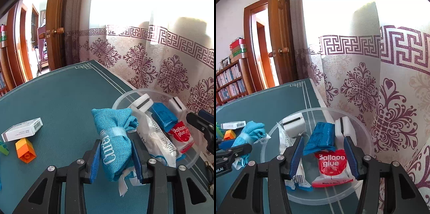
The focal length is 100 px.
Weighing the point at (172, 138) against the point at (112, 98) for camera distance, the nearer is the point at (172, 138).
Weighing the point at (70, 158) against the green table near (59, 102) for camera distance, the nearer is the point at (70, 158).
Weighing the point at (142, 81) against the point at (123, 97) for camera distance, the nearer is the point at (123, 97).
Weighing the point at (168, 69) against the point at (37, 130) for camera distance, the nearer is the point at (37, 130).
